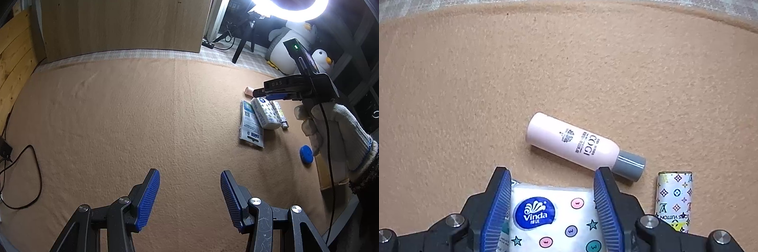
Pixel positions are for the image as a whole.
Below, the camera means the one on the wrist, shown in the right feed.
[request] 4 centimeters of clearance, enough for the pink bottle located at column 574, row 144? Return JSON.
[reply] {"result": true}
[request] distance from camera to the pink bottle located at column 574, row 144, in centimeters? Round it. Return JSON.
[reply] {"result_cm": 14}
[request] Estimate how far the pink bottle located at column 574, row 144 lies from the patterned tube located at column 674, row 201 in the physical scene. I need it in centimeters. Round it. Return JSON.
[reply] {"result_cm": 7}
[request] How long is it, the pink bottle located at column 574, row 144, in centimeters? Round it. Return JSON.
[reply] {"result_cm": 7}
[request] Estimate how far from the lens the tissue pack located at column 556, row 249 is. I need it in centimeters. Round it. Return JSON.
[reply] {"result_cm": 11}
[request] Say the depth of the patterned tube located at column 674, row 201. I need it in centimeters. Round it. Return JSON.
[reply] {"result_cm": 13}
